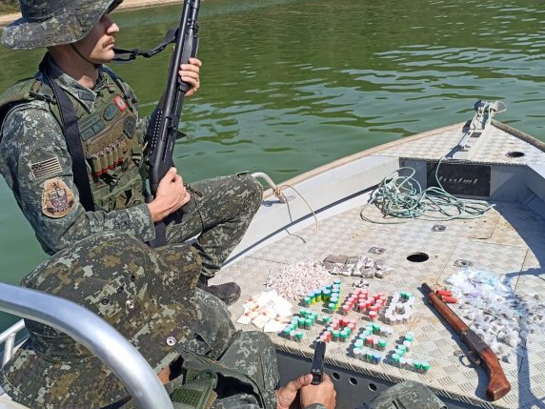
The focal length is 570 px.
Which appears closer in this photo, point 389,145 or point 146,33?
point 389,145

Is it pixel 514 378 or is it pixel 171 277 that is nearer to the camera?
pixel 171 277

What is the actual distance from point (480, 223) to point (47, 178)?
2.70 meters

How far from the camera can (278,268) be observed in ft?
11.5

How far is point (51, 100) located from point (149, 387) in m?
1.90

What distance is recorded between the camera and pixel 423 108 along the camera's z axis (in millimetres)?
9009

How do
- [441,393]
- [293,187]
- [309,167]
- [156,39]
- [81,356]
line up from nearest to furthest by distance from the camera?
[81,356] → [441,393] → [293,187] → [309,167] → [156,39]

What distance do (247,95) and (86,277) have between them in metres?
9.93

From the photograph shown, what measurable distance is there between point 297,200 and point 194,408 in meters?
2.56

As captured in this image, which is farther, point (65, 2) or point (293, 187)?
point (293, 187)

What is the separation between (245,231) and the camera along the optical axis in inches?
133

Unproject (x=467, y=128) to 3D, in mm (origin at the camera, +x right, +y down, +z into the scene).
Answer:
(1646, -644, 4802)

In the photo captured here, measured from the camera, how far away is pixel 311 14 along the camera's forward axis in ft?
70.3

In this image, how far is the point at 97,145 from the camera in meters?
2.74

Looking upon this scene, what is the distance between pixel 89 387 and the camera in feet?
4.86

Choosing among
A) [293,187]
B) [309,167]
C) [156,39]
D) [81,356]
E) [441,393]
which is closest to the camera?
[81,356]

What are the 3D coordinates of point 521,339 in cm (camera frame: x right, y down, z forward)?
(112, 61, 253)

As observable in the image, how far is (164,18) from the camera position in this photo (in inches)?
1008

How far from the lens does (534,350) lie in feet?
8.09

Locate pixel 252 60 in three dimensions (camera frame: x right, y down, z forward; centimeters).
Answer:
(-52, -366, 1460)

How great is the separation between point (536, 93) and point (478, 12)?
927 cm

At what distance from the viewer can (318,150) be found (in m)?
7.79

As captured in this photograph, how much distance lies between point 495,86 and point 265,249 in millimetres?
7168
